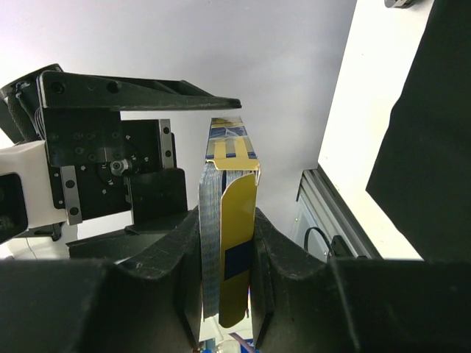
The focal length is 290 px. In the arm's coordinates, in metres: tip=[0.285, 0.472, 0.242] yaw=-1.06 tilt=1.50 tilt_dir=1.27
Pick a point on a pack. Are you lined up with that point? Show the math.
Pack: pixel (221, 242)
Where the gripper would land if lowered vertically: right of the image
Gap right in the image ~ 0.044 m, after correcting for the viewing angle (in raw pixels, the point is left of the landing spot)
Gap up in the image ~ -0.003 m
Image right, in the arm's axes = (cos(yaw), sin(yaw)) = (cos(-1.06), sin(-1.06)) = (0.489, -0.872)
Image up, in the arm's axes = (-sin(yaw), cos(yaw)) = (0.872, 0.489)
Move = gap right * image right + gap up * image up = 0.044 * (0.489, -0.872) + (-0.003) * (0.872, 0.489) = (0.019, -0.040) m
Target = tip + move = (0.285, 0.472) + (0.019, -0.040) = (0.304, 0.432) m
Length of the move = sqrt(0.019**2 + (-0.040)**2) = 0.044 m
Lined up (within 0.02 m)? 0.044 >= 0.02, so no
